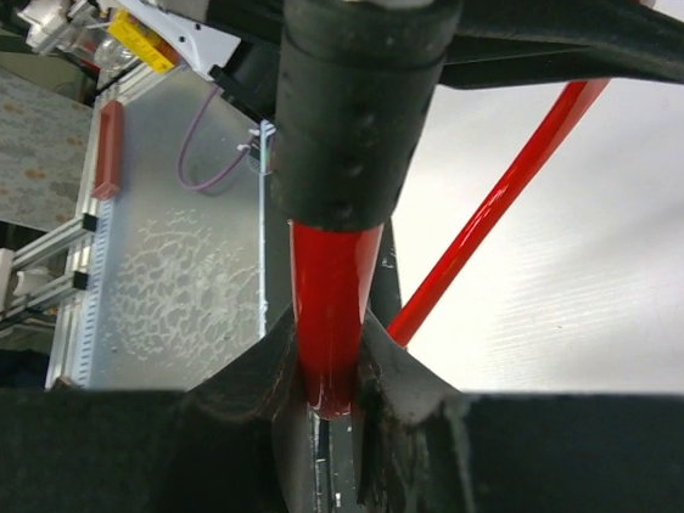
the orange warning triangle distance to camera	No orange warning triangle visible.
